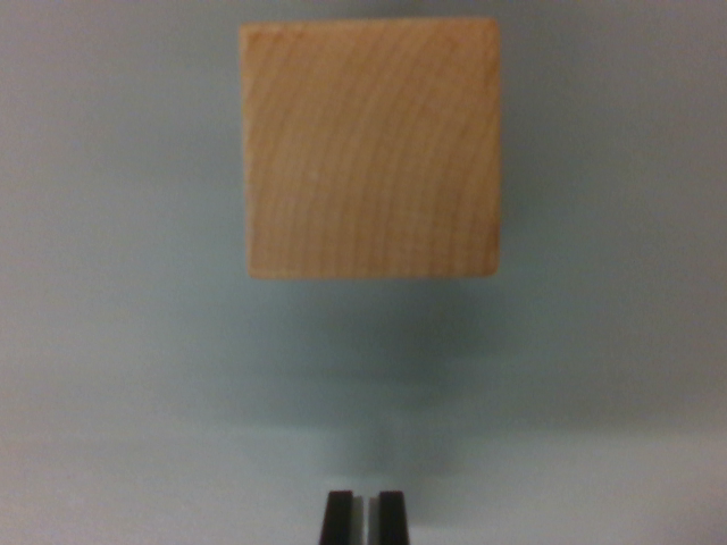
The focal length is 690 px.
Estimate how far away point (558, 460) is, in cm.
16.5
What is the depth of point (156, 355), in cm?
16.2
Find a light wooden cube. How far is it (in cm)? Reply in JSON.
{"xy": [372, 116], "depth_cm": 11.6}
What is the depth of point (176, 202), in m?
0.160
